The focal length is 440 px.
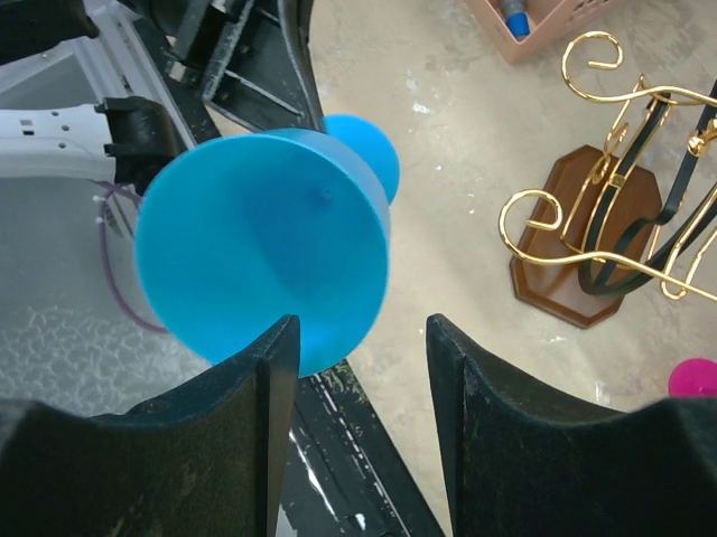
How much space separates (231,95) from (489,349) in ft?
1.33

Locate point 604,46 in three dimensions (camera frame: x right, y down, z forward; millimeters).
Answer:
(319, -305, 581)

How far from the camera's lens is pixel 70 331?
561mm

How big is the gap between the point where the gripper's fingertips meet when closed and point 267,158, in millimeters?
65

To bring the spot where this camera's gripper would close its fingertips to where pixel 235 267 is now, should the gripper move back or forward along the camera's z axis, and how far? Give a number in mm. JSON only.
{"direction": "forward", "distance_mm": 26}

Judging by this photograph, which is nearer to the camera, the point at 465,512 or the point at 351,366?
the point at 465,512

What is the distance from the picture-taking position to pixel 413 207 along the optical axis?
0.57 meters

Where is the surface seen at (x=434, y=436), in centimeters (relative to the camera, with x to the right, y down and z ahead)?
(8.1, 19.4, 52.3)

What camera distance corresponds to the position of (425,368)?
53.5cm

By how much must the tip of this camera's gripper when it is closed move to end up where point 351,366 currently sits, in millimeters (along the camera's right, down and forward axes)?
(-17, 97, 392)

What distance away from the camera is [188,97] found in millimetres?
612

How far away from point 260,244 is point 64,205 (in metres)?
0.55

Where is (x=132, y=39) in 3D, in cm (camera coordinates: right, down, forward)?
(-33.6, -33.9, 62.6)

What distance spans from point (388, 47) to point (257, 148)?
53.7 centimetres

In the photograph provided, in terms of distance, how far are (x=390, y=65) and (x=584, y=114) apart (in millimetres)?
265

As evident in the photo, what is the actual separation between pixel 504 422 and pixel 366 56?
2.050 ft

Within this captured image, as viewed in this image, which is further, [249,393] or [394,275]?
[394,275]

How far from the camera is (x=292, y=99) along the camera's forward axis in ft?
0.87

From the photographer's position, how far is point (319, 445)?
0.53 meters

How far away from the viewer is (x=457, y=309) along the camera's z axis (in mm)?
543

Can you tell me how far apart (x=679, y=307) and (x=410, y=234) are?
1.107 feet

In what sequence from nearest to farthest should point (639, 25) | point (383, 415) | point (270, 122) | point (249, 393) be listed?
point (249, 393) < point (270, 122) < point (383, 415) < point (639, 25)

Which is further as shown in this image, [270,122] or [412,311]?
[412,311]

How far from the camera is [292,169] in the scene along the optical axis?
0.16 m

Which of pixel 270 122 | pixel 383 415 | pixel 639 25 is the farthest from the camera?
pixel 639 25

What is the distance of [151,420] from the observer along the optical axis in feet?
0.20

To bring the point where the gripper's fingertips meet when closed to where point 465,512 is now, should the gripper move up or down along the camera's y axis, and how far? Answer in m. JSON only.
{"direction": "down", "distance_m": 0.035}
